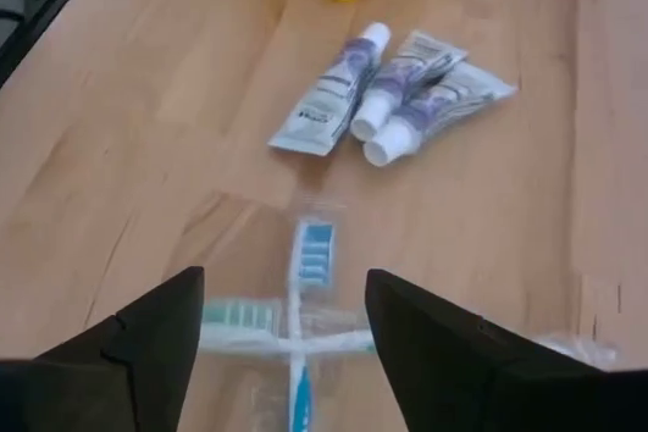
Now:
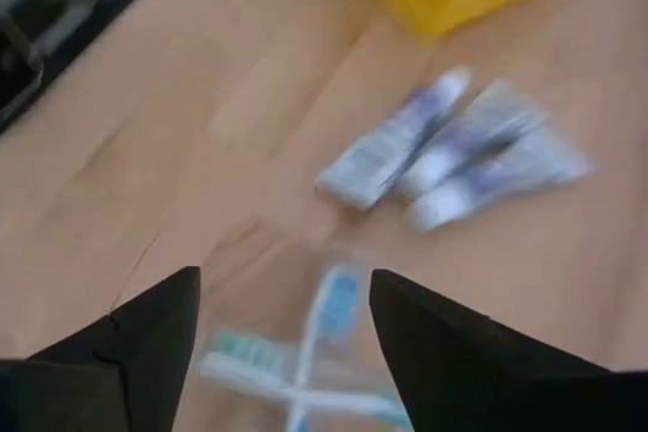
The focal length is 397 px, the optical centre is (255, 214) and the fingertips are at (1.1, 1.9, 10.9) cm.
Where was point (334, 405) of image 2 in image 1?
[330, 347]
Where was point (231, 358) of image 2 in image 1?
[224, 325]
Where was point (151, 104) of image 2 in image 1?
[93, 107]
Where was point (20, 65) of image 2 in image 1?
out of view
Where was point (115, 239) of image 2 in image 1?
[82, 240]
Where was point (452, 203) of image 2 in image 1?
[401, 137]
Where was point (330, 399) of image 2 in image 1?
[325, 343]
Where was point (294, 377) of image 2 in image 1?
[287, 331]
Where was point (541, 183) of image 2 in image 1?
[474, 108]
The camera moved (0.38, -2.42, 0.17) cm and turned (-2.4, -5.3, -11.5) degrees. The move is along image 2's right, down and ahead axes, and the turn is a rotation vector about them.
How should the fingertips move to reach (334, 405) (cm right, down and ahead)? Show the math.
Same point in image 1: (330, 347)
Lens distortion: small
With the camera's turn undone = (330, 347) rotated by (2.4, 5.3, 11.5) degrees = (340, 347)
Disparity in y = 347 − 405 = -58 px
Pixels from centre = 347 − 214 = 133 px
Depth = (focal length × move down − pixels from centre × move ahead) / disparity = (397 × (-2.42) − 133 × 0.17) / (-58) = (-960.74 − 22.61) / (-58) = -983.35 / (-58) = 17.0 cm
Right of the camera = (x − centre x) × depth / focal length = (334 − 255) × 17.0 / 397 = 3.4 cm
Down from the camera = (y − centre y) × depth / focal length = (405 − 214) × 17.0 / 397 = 8.2 cm
From the fingertips = (right, down, depth) − fingertips = (3.4, 8.2, 17.0) − (1.1, 1.9, 10.9) = (2.3, 6.3, 6.1) cm
Would the fingertips close on that exact spot? no
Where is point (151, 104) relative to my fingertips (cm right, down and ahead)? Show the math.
Same point in image 1: (93, 107)
Lens distortion: small
With the camera's turn undone = (93, 107) rotated by (2.4, 5.3, 11.5) degrees = (158, 66)
Disparity in y = 66 − 104 = -38 px
Pixels from centre = 66 − 214 = -148 px
Depth = (focal length × move down − pixels from centre × move ahead) / disparity = (397 × (-2.42) − (-148) × 0.17) / (-38) = (-960.74 − (-25.16)) / (-38) = -935.58 / (-38) = 24.6 cm
Right of the camera = (x − centre x) × depth / focal length = (151 − 255) × 24.6 / 397 = -6.4 cm
Down from the camera = (y − centre y) × depth / focal length = (104 − 214) × 24.6 / 397 = -6.8 cm
From the fingertips = (right, down, depth) − fingertips = (-6.4, -6.8, 24.6) − (1.1, 1.9, 10.9) = (-7.5, -8.7, 13.7) cm
Would the fingertips close on that exact spot? no
